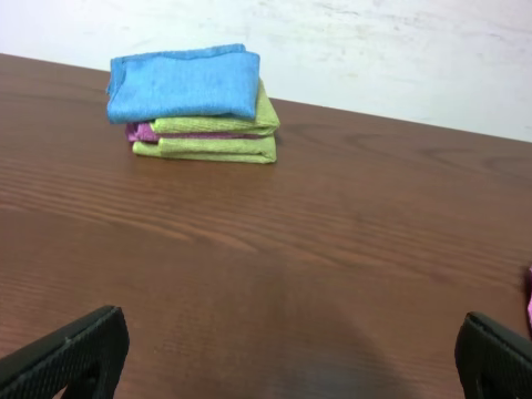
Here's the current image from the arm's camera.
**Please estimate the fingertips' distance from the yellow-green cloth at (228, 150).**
About 352 mm

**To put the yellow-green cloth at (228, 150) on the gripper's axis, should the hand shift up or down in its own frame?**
Down

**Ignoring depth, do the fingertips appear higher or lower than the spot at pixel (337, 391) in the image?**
Higher

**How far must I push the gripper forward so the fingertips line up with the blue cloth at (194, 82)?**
About 354 mm

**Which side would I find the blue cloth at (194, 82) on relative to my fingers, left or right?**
Left

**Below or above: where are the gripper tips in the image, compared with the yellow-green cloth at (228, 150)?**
Below

